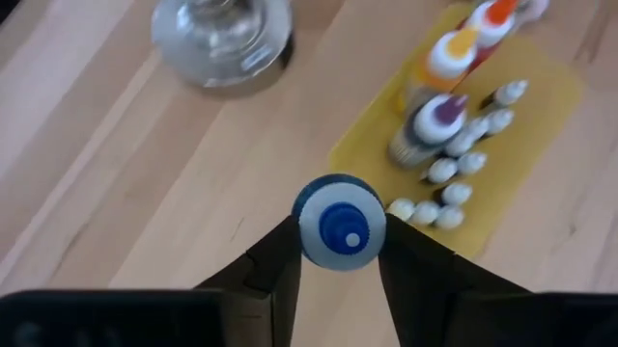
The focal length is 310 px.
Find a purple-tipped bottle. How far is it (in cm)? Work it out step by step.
Position in the image: (435, 124)
Opposite edges: (415, 113), (446, 144)
Size in the image = √((446 - 415)² + (144 - 113)²) = 44 px
True size ≈ 3.2 cm
Depth = focal length · true size / size in the image = 310 · 3.2 / 44 = 22.5 cm
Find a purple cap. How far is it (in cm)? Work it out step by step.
Position in the image: (449, 109)
Opposite edges: (437, 120), (467, 98)
Size in the image = √((467 - 437)² + (120 - 98)²) = 37 px
True size ≈ 2.3 cm
Depth = focal length · true size / size in the image = 310 · 2.3 / 37 = 19.3 cm
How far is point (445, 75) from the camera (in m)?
0.225
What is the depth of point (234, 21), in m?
0.270
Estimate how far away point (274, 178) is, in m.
0.303
